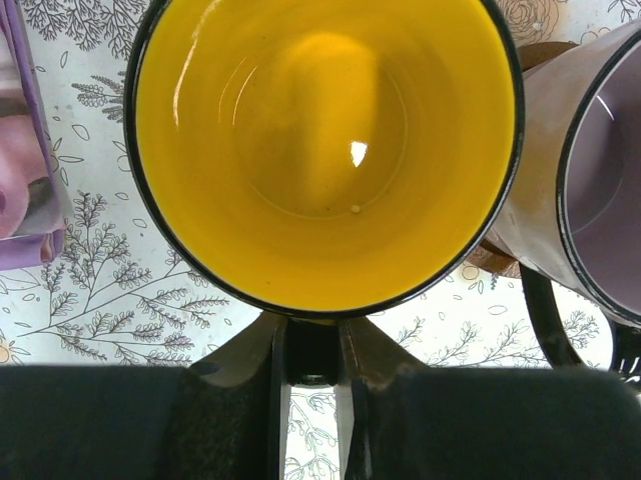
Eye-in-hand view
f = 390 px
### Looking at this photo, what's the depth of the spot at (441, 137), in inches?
4.5

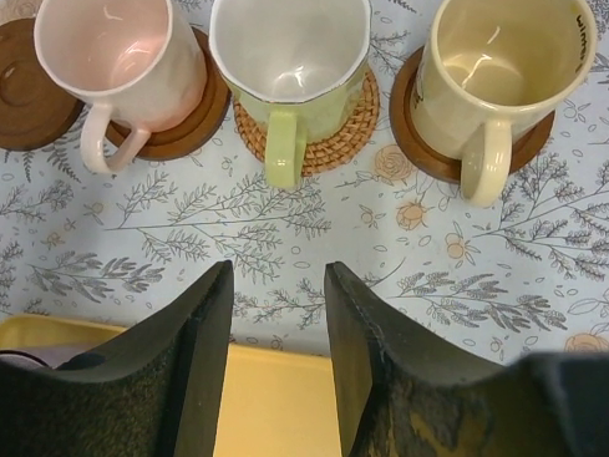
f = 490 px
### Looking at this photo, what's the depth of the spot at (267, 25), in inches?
11.5

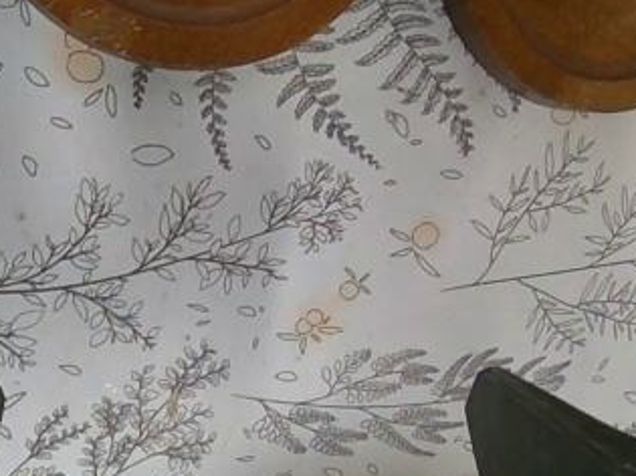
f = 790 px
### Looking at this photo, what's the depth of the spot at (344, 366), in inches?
9.1

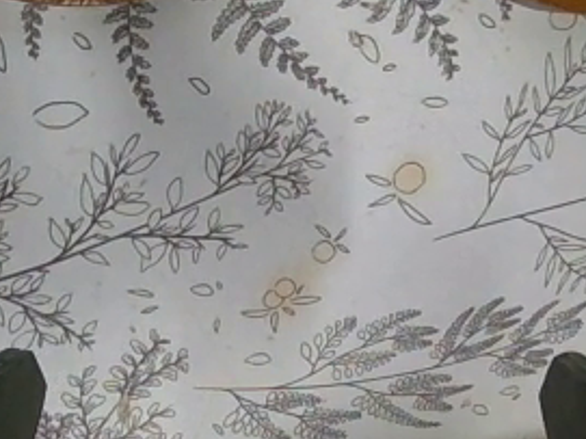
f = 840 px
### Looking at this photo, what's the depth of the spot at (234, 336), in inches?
7.9

